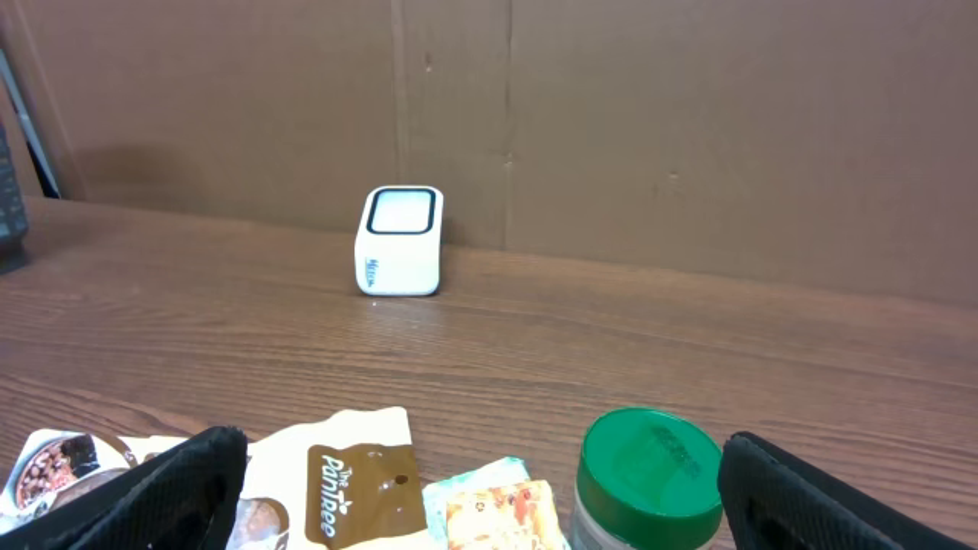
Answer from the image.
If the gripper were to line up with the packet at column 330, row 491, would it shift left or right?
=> left
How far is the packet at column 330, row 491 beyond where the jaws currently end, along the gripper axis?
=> 13 centimetres
